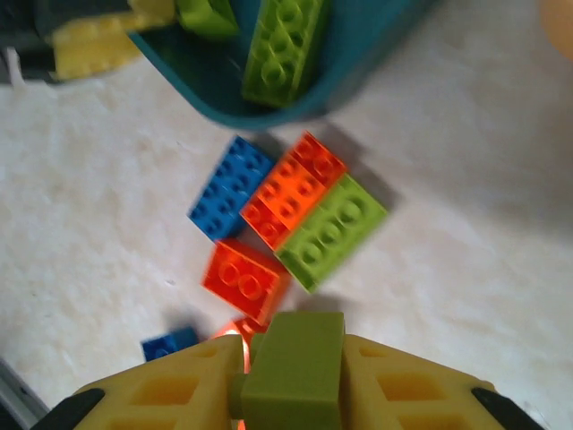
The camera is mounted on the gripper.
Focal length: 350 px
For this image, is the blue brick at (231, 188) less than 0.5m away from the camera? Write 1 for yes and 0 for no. 1
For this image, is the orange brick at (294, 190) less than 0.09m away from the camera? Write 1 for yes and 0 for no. 0
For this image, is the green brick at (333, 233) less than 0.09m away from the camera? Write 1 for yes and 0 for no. 0
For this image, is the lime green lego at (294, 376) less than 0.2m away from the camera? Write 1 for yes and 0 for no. 1
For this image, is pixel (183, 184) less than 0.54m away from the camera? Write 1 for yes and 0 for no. 1
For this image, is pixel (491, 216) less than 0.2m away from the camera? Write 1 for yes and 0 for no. 1
